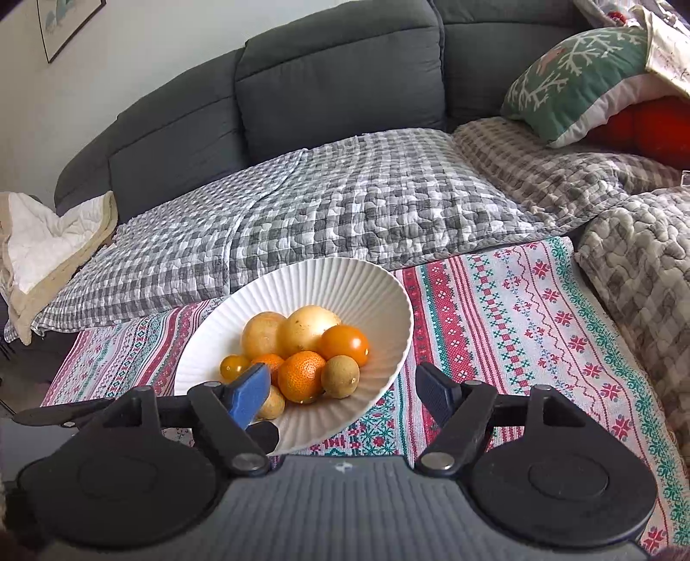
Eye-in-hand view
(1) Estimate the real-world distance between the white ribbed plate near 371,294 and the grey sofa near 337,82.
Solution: 658 millimetres
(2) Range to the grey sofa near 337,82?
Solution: 676 millimetres
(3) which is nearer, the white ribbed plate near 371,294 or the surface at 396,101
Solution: the white ribbed plate near 371,294
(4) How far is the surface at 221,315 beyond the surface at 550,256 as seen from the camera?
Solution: 68 millimetres
